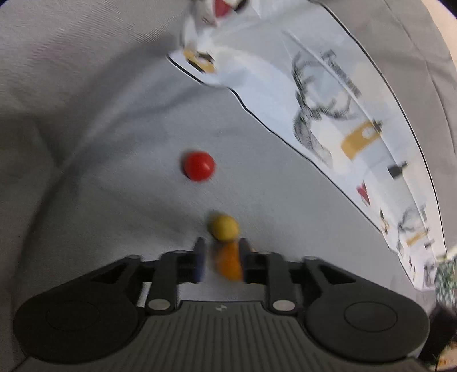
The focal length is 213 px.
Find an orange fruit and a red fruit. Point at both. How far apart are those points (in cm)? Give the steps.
Orange fruit: at (228, 264), depth ≈ 19.4 cm
Red fruit: at (199, 165), depth ≈ 20.7 cm
Difference across the image ≈ 9.8 cm
Depth difference = 20.7 - 19.4 = 1.3 cm
Straight-line distance = √(difference across the image² + depth difference²) = √(9.8² + 1.3²) = 9.9 cm
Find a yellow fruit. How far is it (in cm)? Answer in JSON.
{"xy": [224, 227], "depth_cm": 20.8}
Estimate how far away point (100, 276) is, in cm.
7.3
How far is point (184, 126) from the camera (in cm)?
23.3
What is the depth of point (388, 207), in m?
0.550
